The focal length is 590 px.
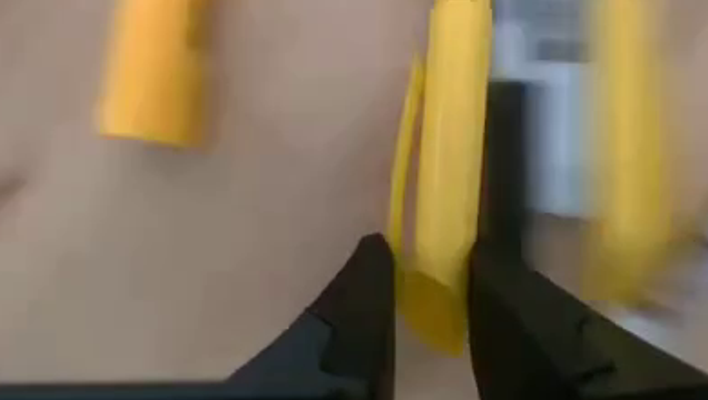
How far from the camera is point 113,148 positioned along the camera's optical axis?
0.13 metres

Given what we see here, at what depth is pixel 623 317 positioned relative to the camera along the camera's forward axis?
0.13m

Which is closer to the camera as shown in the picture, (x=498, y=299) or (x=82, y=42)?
(x=498, y=299)

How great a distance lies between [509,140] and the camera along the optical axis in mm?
114

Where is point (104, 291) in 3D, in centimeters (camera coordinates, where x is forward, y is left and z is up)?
(13.2, 5.5, -2.0)

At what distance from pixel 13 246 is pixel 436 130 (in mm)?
97

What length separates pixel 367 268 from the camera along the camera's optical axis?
9.2cm

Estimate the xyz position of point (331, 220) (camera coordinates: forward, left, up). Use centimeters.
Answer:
(12.9, 0.5, -0.4)

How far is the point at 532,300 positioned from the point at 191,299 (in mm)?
80

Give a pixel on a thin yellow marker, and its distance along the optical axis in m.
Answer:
(452, 53), 0.104 m

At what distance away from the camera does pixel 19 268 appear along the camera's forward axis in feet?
0.44

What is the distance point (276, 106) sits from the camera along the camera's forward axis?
0.13 meters

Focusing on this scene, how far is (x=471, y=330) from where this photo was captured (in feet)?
0.31

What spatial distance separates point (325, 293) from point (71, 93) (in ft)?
0.28

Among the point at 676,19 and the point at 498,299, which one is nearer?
the point at 498,299

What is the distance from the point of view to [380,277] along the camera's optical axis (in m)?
0.09

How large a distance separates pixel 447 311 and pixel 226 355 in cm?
5.6
